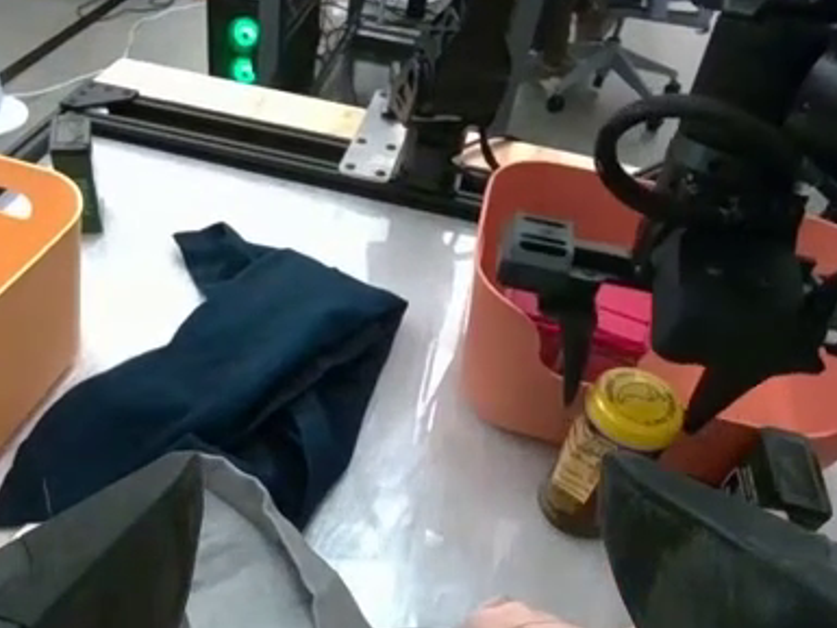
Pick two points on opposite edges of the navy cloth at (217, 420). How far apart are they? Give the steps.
True size: about 17.2 cm
Endpoints: (105, 372), (341, 474)
Size in pixels = sqrt((341 - 105)^2 + (474 - 372)^2) = 257 px
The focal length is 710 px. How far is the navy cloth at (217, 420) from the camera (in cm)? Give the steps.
Depth = focal length * true size / size in pixels = 710 * 17.2 / 257 = 47.5 cm
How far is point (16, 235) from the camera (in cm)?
48.5
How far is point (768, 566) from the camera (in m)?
0.070
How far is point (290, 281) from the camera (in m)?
0.534
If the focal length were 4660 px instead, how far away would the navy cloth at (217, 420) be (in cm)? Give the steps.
Depth = focal length * true size / size in pixels = 4660 * 17.2 / 257 = 311.9 cm
